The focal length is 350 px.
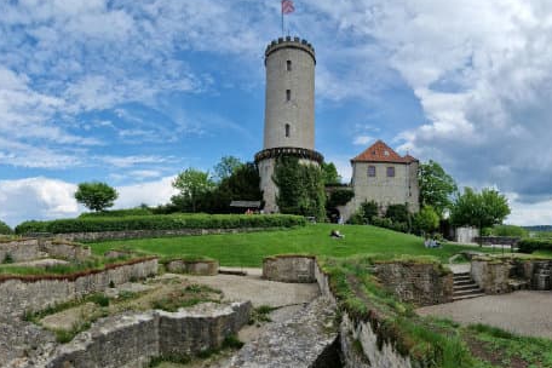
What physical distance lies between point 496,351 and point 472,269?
11413 millimetres

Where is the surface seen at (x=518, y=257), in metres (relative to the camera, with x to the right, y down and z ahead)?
(10.24, 3.13, 15.61)

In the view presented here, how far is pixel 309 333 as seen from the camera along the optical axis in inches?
303

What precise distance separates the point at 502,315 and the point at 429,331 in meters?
7.31

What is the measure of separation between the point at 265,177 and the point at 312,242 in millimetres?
18915

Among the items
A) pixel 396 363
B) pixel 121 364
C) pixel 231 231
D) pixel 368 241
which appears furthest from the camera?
pixel 231 231

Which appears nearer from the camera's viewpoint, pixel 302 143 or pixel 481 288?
pixel 481 288

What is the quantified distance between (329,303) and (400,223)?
35180 mm

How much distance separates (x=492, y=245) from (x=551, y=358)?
85.1 ft

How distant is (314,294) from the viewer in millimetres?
12792

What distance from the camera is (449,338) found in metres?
4.65

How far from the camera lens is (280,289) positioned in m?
13.4

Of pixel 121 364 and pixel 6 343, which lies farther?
pixel 121 364

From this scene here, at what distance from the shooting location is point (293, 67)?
140ft

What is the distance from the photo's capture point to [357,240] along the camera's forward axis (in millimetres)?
24878

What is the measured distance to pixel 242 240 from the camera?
2442cm

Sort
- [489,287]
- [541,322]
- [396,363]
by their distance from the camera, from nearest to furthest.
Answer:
1. [396,363]
2. [541,322]
3. [489,287]

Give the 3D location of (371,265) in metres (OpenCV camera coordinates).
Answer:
(3.41, 2.98, 13.01)

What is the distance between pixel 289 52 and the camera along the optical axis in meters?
42.8

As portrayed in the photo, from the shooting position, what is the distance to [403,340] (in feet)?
15.3

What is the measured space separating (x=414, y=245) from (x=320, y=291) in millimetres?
13470

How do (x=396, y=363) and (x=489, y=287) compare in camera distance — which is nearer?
(x=396, y=363)

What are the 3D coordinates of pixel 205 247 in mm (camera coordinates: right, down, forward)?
(-4573, 4082, 22328)
